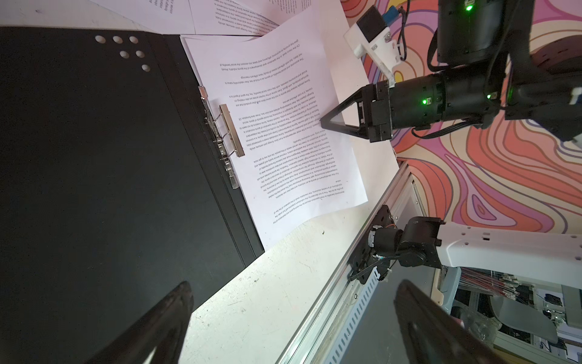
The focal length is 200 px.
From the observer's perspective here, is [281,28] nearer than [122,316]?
No

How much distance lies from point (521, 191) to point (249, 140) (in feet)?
2.243

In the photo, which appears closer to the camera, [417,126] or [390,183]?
[417,126]

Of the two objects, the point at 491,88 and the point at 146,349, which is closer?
the point at 146,349

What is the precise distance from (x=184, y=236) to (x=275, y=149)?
18.2 centimetres

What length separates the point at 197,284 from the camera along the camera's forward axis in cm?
25.3

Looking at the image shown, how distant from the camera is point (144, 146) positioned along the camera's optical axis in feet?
0.768

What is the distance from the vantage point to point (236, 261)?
0.941ft

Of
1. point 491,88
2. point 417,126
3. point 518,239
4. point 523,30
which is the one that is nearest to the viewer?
point 523,30

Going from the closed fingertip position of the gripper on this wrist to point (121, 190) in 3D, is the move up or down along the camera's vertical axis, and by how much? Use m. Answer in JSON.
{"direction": "up", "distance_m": 0.039}

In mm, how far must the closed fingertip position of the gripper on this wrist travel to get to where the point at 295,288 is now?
283

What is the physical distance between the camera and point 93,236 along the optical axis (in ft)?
0.661

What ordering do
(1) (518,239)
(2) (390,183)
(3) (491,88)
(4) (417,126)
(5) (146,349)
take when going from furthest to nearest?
(2) (390,183), (1) (518,239), (4) (417,126), (3) (491,88), (5) (146,349)

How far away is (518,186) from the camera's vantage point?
515mm

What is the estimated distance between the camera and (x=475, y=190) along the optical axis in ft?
1.908

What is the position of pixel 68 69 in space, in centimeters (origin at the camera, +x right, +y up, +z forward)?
(-22.3, 10.1, 20.2)

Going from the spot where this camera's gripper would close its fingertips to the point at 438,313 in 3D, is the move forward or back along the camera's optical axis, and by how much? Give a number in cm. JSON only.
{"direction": "back", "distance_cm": 2.7}

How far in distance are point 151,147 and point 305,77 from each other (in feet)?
0.870

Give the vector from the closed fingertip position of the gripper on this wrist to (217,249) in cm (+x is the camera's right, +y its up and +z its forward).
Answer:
(-10.0, -3.7, 17.9)

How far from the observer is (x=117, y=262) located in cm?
21.1

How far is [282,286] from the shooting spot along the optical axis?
0.334 meters

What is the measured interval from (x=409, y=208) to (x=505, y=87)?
46.4cm

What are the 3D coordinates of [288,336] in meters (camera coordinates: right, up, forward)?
(-0.008, -0.240, 0.331)

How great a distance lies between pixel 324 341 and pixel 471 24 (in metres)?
0.474

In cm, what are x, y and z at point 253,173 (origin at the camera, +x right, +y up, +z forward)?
(-6.2, 0.9, 31.7)

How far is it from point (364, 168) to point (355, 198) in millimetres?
162

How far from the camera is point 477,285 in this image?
0.702 meters
